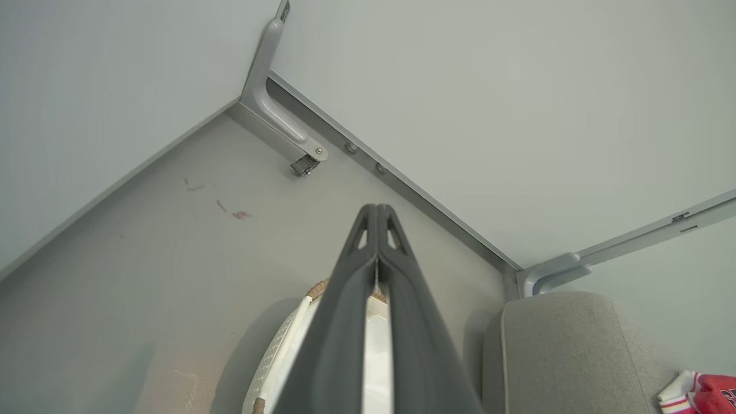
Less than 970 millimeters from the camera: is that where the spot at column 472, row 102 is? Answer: Yes.
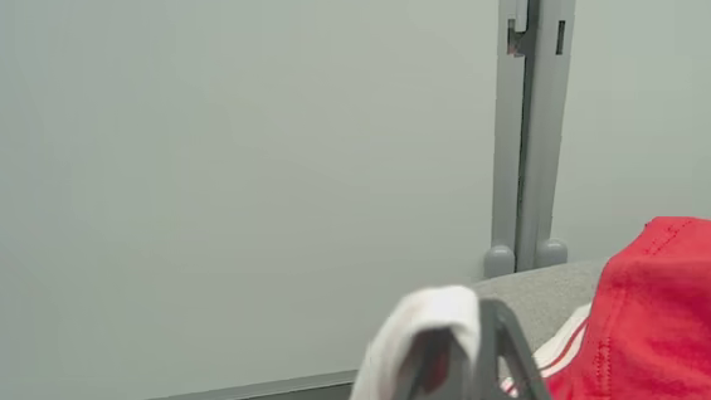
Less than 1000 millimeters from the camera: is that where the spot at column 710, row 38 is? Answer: Yes.
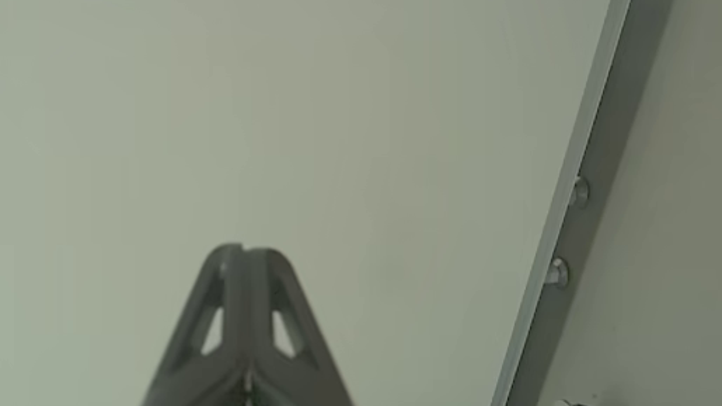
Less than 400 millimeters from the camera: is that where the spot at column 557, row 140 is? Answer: No.
